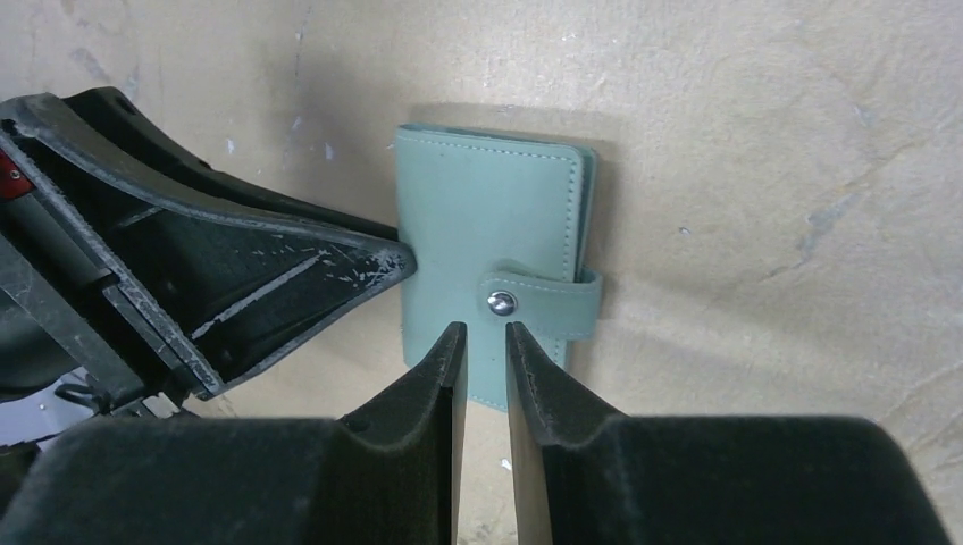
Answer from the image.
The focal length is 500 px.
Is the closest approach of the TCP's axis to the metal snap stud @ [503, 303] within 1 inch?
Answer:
Yes.
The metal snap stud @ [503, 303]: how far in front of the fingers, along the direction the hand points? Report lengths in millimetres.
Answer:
About 19 millimetres.
